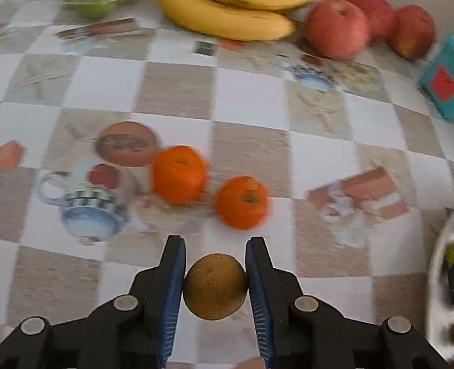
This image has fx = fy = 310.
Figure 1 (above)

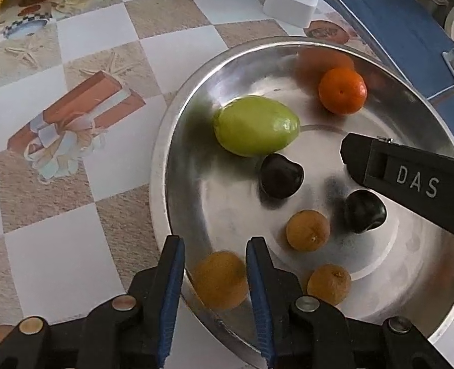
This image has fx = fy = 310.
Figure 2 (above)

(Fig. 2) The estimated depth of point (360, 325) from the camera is 7cm.
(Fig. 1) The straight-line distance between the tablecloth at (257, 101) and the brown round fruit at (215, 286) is 20cm.
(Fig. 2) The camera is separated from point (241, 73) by 20cm.
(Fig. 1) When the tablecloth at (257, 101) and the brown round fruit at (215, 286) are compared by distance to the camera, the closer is the brown round fruit.
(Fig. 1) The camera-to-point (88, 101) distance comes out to 24cm.
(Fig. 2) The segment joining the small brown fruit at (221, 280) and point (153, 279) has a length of 4cm.
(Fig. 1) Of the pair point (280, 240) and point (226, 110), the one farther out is point (226, 110).
